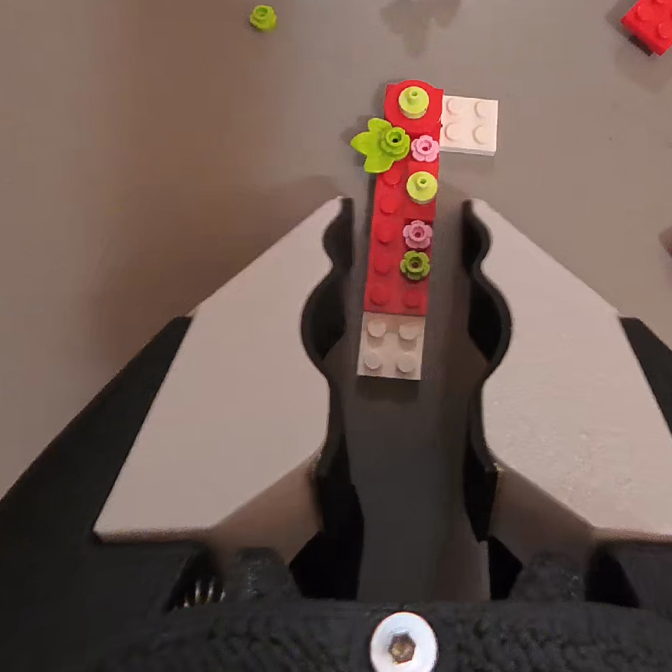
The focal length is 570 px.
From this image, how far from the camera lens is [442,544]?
0.466 ft

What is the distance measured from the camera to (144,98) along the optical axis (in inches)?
6.40

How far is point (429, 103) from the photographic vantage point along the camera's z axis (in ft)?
0.47

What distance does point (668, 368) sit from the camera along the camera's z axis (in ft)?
0.26

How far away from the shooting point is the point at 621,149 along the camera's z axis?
148 mm

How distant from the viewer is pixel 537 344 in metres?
0.09

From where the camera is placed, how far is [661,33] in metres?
0.14

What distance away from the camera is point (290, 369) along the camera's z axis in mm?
88

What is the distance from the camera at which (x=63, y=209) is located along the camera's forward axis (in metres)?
0.16
